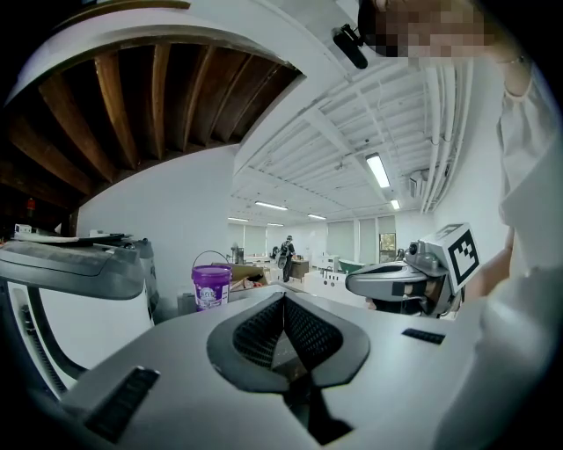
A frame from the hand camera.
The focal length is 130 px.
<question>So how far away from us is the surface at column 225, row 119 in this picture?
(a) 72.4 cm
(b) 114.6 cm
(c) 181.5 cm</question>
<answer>(b)</answer>
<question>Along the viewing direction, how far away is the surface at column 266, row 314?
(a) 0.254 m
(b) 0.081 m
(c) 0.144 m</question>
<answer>(b)</answer>
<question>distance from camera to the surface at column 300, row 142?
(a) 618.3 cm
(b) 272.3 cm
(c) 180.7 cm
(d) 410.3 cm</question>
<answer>(c)</answer>
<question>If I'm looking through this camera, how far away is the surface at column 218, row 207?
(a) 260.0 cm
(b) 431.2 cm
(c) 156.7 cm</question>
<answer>(c)</answer>
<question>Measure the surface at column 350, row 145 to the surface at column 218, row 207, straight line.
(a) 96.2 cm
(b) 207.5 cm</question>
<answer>(b)</answer>
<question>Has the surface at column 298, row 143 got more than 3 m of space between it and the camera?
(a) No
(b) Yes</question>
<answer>(a)</answer>
